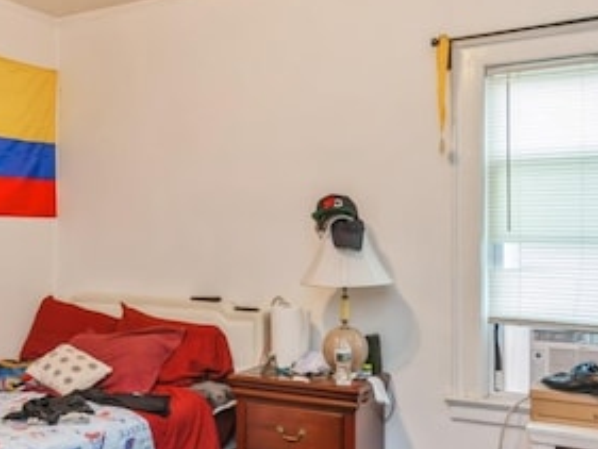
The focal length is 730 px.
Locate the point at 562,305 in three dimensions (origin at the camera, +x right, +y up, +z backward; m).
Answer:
(1.04, -0.33, -3.10)

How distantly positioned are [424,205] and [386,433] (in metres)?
1.02

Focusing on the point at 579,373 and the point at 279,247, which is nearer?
the point at 579,373

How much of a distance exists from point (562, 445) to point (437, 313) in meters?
0.77

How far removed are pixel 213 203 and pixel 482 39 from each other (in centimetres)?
146

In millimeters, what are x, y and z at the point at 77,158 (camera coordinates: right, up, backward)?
(-1288, 384, -4147)

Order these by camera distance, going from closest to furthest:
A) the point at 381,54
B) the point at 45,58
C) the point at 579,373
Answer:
the point at 579,373, the point at 381,54, the point at 45,58

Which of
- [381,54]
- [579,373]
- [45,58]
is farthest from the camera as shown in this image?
[45,58]

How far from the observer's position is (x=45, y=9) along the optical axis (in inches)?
161

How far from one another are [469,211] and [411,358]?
2.23ft

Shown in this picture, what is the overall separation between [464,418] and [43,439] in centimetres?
175

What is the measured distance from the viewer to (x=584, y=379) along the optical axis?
9.07 feet

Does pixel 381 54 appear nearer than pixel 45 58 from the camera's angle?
Yes

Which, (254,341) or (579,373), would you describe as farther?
(254,341)

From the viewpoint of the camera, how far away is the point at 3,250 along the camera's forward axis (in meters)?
3.83

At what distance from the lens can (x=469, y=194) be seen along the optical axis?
3217 millimetres

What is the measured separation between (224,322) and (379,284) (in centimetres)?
82

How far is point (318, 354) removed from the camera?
3318 mm

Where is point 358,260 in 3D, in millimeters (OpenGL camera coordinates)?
(242, -157, -3168)

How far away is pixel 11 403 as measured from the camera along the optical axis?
283 centimetres

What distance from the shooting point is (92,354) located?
3.23 m

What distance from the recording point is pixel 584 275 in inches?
121

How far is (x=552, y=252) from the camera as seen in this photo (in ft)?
10.3
